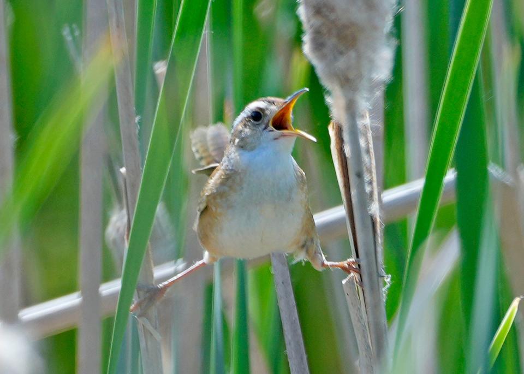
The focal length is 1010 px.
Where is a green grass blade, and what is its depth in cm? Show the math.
Position in the image: (470, 191)
Opposite edges: (468, 327), (479, 73)
Size in the image = sqrt((479 - 468)^2 + (327 - 73)^2) = 254 px
Actual size ≈ 8.5 cm
Depth = focal length * actual size / size in the image = 1010 * 8.5 / 254 = 33.8 cm
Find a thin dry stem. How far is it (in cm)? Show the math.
Position in the image: (326, 232)
Opposite edges: (25, 324), (496, 180)
Size in the image = sqrt((496 - 25)^2 + (324 - 180)^2) = 493 px
Actual size ≈ 21.4 cm
Depth = focal length * actual size / size in the image = 1010 * 21.4 / 493 = 43.8 cm
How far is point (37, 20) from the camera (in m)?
0.488
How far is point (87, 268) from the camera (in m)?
0.386
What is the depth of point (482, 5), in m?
0.310
